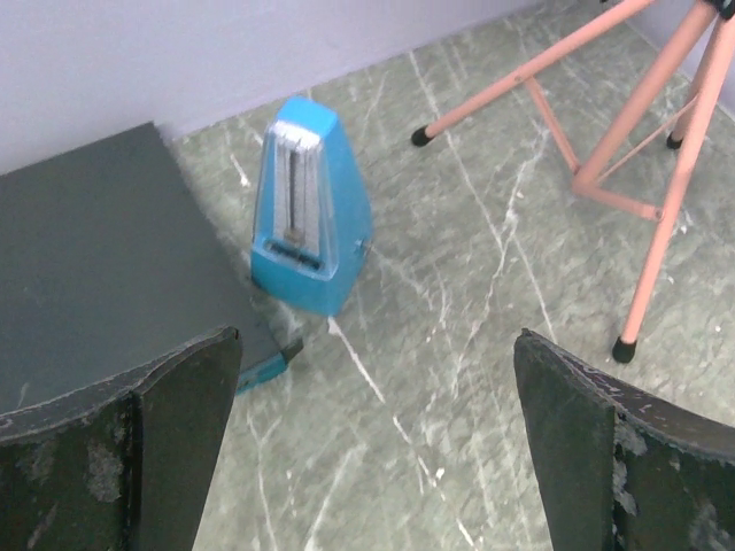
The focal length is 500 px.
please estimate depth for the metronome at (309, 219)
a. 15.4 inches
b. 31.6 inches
a

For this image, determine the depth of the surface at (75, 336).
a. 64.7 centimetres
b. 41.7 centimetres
b

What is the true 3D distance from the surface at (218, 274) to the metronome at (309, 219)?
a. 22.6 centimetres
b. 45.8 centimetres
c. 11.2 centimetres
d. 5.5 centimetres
c

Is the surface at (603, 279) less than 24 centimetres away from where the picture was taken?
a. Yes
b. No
b

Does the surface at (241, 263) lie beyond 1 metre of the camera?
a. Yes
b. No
b

